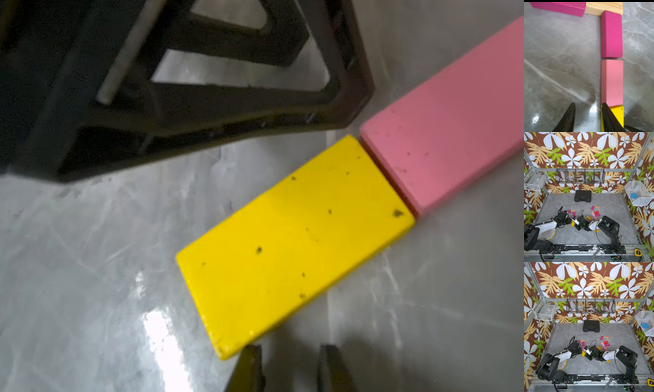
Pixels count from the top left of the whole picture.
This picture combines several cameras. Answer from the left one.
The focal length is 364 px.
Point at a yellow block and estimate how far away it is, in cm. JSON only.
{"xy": [296, 241], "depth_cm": 9.8}
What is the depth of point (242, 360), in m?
0.085
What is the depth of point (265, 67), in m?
0.137
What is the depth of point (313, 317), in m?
0.104
